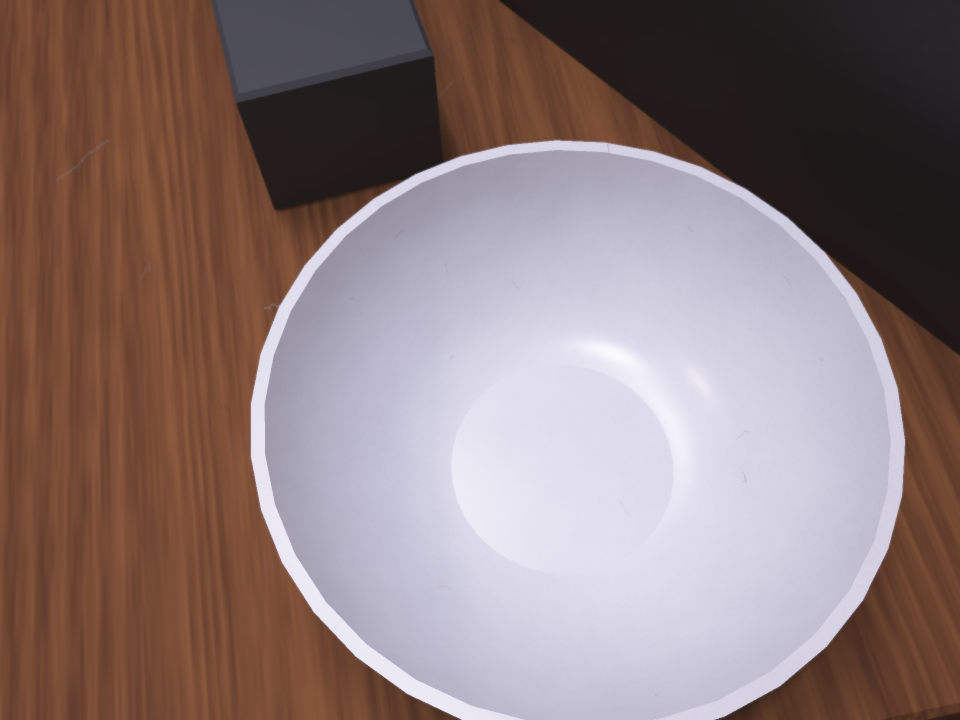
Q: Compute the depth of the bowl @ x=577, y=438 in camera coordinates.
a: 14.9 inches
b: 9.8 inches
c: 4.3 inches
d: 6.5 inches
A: b
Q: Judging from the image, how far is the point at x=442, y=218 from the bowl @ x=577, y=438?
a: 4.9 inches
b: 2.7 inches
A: b
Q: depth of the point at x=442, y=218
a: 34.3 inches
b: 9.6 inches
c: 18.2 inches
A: b
